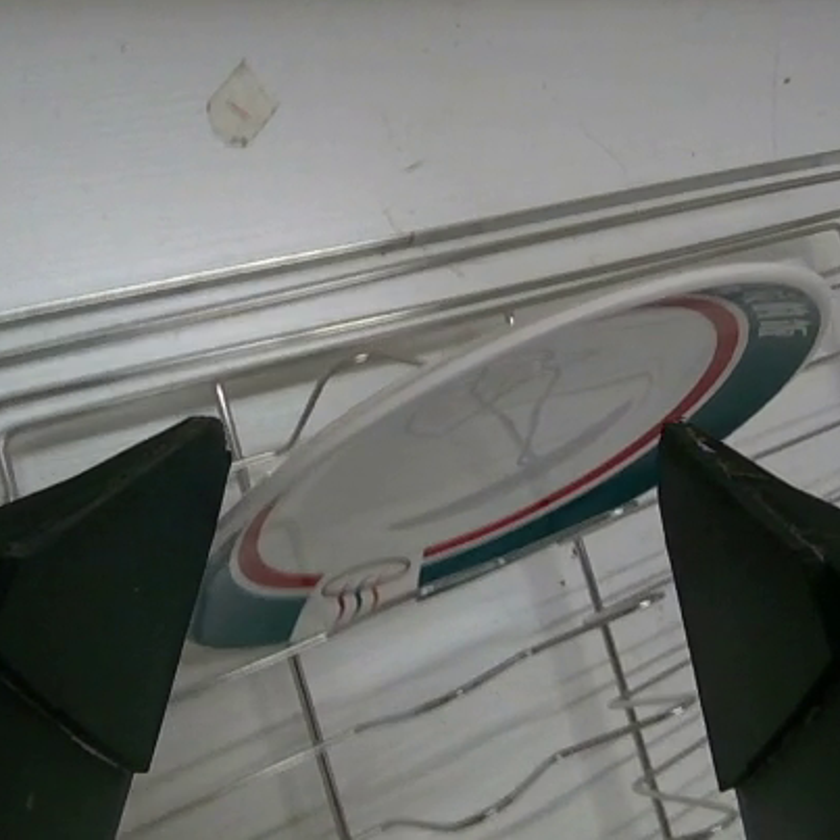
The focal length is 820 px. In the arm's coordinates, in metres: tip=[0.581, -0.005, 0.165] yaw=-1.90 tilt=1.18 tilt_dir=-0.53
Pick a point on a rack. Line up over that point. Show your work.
Rack: pixel (511, 703)
Where the gripper would land: (265, 492)
Offset right in the picture ~ 0.096 m
Offset up in the picture ~ -0.074 m
Picture right, in the arm's axes = (cos(yaw), sin(yaw)) = (cos(-1.90), sin(-1.90)) = (-0.323, -0.946)
Picture up, in the arm's axes = (-sin(yaw), cos(yaw)) = (0.946, -0.323)
Move = offset right * picture right + offset up * picture up = 0.096 * (-0.323, -0.946) + (-0.074) * (0.946, -0.323) = (-0.101, -0.067) m
New position = tip + move = (0.581, -0.005) + (-0.101, -0.067) = (0.480, -0.072) m
Distance to move = sqrt((-0.101)**2 + (-0.067)**2) = 0.121 m
Lined up before moving (within 0.02 m)? 0.121 >= 0.02, so no
